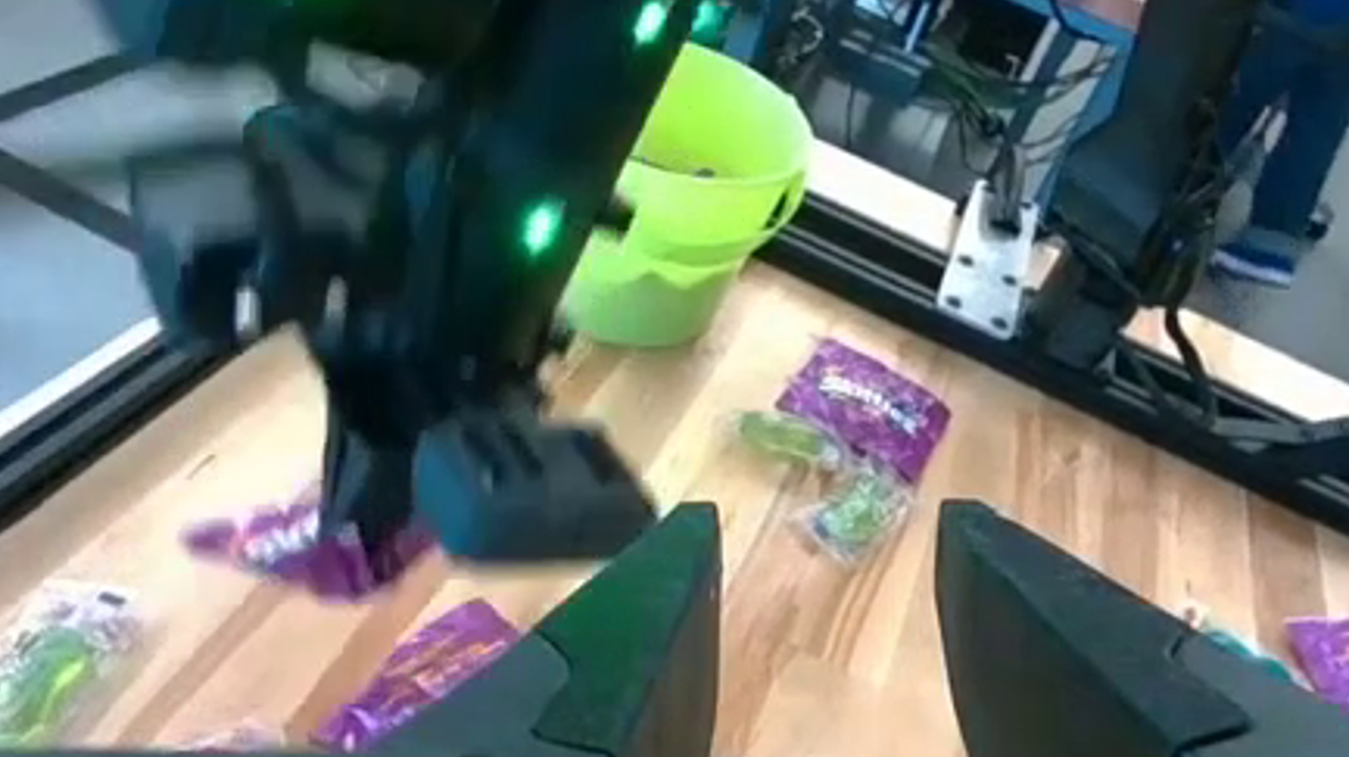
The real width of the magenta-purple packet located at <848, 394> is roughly 8.2 centimeters.
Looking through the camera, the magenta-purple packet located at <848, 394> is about 55.1 centimeters away.
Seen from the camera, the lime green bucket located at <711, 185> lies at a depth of 45.6 centimeters.
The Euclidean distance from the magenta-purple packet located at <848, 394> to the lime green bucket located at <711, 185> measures 15.2 centimeters.
